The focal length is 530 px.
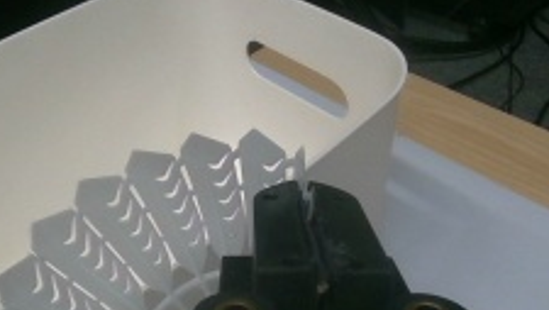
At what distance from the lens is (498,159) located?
42.2 centimetres

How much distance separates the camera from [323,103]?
46.6 cm

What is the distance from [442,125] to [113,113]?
26.9 centimetres

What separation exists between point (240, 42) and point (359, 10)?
3.940 feet

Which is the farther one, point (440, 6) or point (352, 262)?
point (440, 6)

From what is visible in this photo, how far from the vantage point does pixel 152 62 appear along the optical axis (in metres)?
0.349

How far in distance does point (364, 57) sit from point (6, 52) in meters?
0.187

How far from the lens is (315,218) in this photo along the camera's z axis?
96 mm

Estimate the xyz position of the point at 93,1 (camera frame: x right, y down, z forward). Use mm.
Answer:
(-102, -86, 302)

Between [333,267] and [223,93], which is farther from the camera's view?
[223,93]

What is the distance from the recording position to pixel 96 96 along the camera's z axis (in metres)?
0.331

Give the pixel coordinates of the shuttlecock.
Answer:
(135, 262)

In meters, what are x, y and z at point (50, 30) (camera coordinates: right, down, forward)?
(-0.124, -0.068, 0.292)

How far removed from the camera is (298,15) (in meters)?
0.287

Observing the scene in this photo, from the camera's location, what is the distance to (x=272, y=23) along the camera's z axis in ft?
1.002

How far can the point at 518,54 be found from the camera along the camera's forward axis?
60.79 inches

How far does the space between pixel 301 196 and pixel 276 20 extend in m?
0.209

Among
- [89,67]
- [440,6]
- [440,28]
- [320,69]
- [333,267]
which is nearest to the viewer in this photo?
[333,267]
